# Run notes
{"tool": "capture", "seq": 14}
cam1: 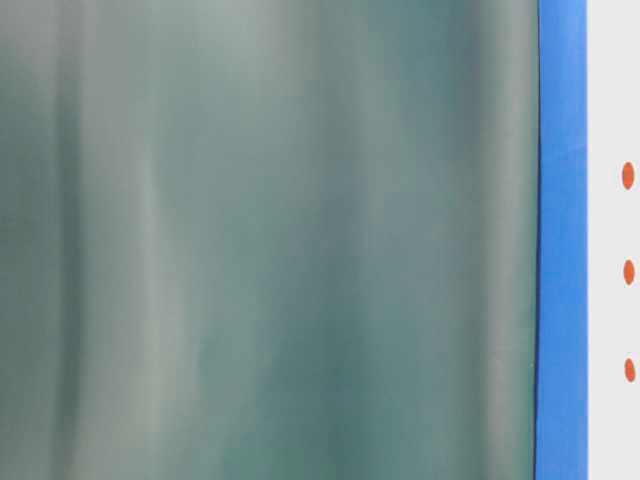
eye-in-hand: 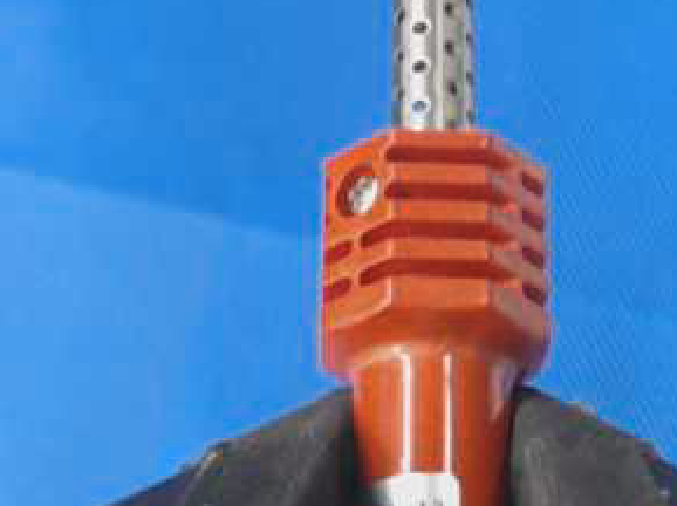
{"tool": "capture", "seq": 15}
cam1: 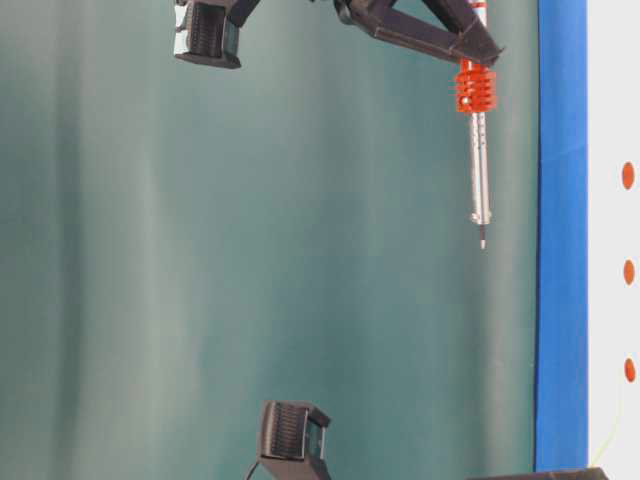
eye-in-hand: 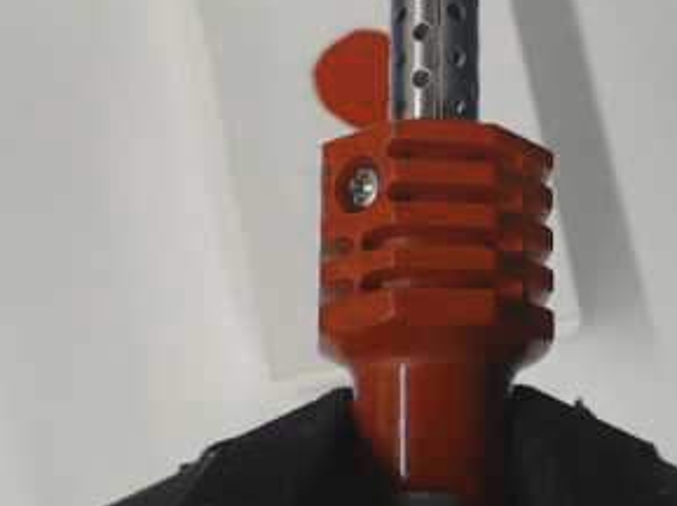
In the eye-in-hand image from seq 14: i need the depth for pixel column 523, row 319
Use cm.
14.8cm

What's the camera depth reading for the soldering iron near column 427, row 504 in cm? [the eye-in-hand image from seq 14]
14.3cm

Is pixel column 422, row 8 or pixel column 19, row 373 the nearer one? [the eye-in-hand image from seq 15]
pixel column 422, row 8

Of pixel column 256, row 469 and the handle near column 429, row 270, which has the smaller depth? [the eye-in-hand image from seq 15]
pixel column 256, row 469

